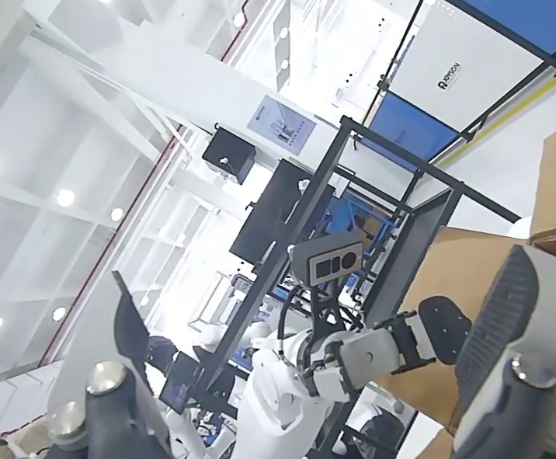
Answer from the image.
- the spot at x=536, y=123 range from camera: 2187 mm
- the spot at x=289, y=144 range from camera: 3797 mm
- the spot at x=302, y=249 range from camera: 344 mm
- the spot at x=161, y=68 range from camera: 3891 mm
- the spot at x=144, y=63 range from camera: 3896 mm
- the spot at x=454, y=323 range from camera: 284 mm
